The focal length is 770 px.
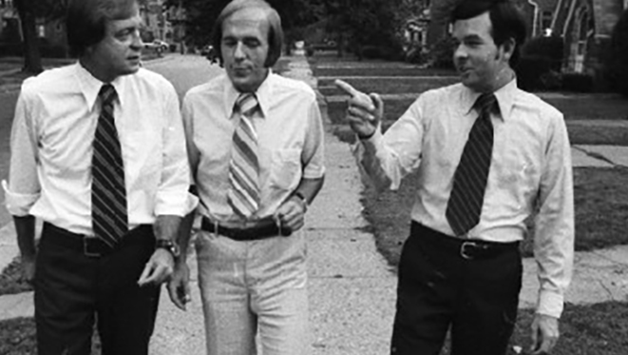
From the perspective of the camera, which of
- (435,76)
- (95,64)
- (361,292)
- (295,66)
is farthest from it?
(295,66)

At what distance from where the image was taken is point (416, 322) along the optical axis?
2.74m

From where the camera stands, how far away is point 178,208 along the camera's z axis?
2.59m

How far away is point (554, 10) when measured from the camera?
3329 cm

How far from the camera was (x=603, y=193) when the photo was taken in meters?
8.52

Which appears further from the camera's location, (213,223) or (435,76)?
(435,76)

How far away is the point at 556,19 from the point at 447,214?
30.7 metres

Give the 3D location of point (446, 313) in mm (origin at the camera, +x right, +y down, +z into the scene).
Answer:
(467, 481, 2739)

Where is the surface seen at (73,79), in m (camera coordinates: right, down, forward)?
(-0.80, -0.32, 2.54)

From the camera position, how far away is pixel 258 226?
2.67 meters

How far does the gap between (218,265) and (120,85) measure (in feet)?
2.30

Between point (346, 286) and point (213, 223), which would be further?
point (346, 286)

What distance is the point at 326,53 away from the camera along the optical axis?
70.3m

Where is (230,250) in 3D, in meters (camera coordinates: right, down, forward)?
(-0.29, 0.25, 2.66)

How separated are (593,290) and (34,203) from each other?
13.0 ft

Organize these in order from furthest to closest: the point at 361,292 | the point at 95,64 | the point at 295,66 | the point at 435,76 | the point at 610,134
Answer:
the point at 295,66 → the point at 435,76 → the point at 610,134 → the point at 361,292 → the point at 95,64

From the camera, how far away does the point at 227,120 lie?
2681 millimetres

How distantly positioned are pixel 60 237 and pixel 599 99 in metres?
22.6

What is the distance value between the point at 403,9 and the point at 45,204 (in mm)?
14802

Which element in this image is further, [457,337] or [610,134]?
[610,134]

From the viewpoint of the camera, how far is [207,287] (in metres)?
2.73

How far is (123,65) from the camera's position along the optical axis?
2512 millimetres

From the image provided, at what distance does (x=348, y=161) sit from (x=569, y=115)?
904cm
